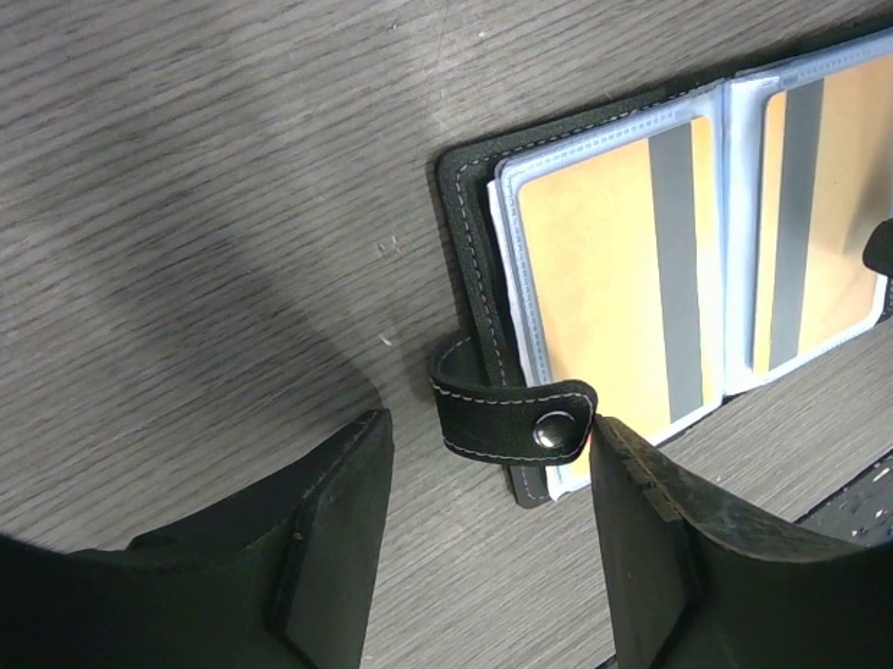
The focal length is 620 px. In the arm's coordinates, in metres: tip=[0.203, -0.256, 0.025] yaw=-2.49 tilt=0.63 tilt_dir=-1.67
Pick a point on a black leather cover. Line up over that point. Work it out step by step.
Black leather cover: pixel (466, 165)
Going straight down, the gripper lands at: (485, 423)
Gap right in the picture ≈ 0.000 m
Gap up in the picture ≈ 0.059 m
Picture right, in the arm's axes = (cos(yaw), sin(yaw)) = (cos(-2.49), sin(-2.49)) = (-0.795, -0.606)
Picture up, in the arm's axes = (-sin(yaw), cos(yaw)) = (0.606, -0.795)
Move = gap right × picture right + gap up × picture up = 0.000 × (-0.795, -0.606) + 0.059 × (0.606, -0.795) = (0.036, -0.047) m
Goal = tip + move = (0.203, -0.256) + (0.036, -0.047) = (0.239, -0.303) m
Distance to move = √(0.036² + (-0.047)²) = 0.059 m
Lined up already (within 0.02 m)? 0.059 ≥ 0.02, so no
